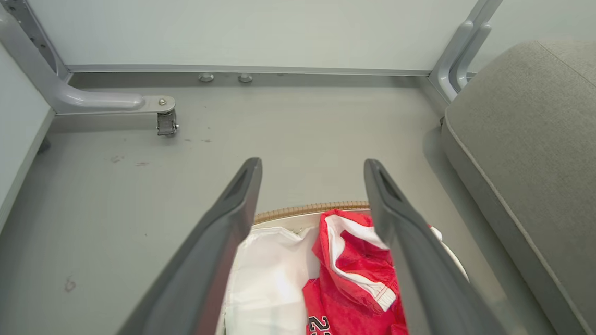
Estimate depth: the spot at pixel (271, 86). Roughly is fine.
28 inches

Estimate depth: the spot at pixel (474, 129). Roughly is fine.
19 inches

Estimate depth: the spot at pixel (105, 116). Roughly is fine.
22 inches

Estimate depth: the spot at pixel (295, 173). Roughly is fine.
22 inches

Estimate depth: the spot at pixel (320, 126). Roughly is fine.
25 inches

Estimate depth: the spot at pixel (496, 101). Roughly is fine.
17 inches

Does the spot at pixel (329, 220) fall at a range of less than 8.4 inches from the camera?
No

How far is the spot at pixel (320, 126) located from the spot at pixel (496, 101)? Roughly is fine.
14 inches

